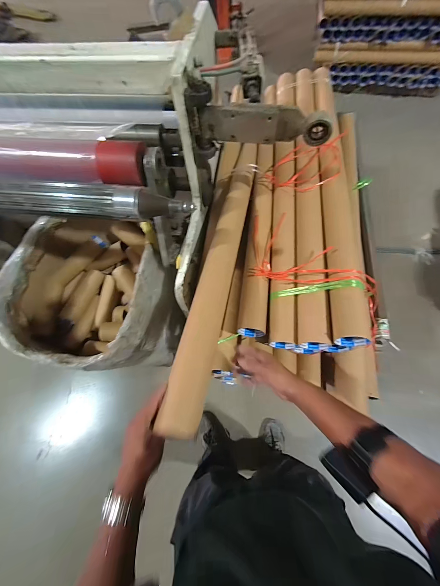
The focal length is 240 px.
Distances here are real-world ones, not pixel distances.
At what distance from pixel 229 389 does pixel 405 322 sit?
112.5cm

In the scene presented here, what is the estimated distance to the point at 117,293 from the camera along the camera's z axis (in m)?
1.105

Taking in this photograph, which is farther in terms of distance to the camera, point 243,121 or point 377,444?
point 243,121

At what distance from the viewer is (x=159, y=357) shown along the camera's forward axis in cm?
89.3

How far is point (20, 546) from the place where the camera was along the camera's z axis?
1216 millimetres

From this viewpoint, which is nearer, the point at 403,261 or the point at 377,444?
the point at 377,444

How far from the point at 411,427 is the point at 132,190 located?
1.746m

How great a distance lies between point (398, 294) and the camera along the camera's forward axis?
1.456 metres

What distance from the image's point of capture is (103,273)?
1162 millimetres

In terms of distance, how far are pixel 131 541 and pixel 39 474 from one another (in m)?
1.440

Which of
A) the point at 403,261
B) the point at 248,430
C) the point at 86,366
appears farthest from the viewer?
the point at 403,261

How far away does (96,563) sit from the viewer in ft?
1.052

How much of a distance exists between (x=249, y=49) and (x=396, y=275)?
54.32 inches

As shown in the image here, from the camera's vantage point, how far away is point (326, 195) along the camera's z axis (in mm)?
782

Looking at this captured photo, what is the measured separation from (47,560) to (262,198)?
1.982 m

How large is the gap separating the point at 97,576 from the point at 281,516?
25.4cm

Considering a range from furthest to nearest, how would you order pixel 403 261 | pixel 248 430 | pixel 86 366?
1. pixel 403 261
2. pixel 248 430
3. pixel 86 366

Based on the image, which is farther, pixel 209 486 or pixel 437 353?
pixel 437 353

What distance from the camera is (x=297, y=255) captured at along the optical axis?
28.89 inches

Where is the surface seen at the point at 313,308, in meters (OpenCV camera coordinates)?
(0.249, 0.042, 0.641)

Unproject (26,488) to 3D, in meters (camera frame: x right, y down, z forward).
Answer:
(-1.064, 1.075, 1.320)

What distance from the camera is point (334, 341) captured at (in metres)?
0.601

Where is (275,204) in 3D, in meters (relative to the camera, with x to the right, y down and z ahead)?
(0.197, -0.316, 0.857)
